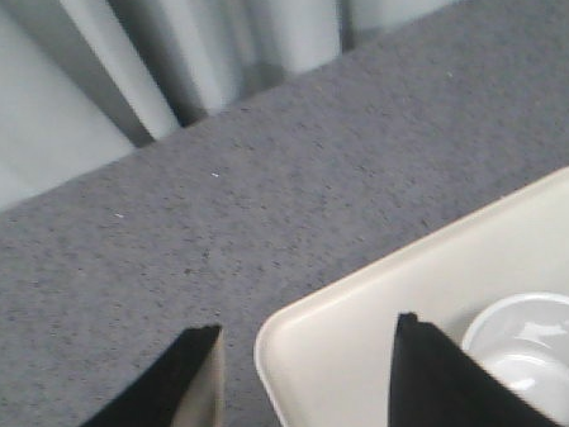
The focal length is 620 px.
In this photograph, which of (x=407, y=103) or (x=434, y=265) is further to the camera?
(x=407, y=103)

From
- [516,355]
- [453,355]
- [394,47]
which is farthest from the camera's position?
[394,47]

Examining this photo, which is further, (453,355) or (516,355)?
(516,355)

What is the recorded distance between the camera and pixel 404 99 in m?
0.537

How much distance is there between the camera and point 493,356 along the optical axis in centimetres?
40.5

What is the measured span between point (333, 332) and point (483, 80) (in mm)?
259

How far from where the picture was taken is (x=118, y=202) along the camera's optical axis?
20.99 inches

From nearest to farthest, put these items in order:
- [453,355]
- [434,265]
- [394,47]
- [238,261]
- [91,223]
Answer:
[453,355] → [434,265] → [238,261] → [91,223] → [394,47]

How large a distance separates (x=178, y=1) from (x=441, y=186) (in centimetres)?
24.6

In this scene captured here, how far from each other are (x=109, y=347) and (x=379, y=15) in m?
0.384

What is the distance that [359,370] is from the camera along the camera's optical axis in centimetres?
42.5

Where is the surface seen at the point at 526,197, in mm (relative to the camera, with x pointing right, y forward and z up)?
(182, 463, 12)

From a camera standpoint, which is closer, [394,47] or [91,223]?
[91,223]

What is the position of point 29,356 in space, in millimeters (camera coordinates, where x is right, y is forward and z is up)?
(-191, 474, -108)

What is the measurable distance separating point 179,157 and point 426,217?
8.63 inches

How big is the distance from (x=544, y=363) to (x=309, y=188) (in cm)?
21.8

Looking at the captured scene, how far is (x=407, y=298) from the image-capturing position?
0.444 meters

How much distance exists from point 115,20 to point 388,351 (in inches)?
12.18

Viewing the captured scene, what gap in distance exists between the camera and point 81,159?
0.544 metres

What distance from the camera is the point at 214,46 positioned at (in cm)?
52.7

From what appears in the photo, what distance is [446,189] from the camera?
0.486 m

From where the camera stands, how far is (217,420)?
0.355ft

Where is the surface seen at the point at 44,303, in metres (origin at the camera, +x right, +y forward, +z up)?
(-0.188, 0.496, -0.071)
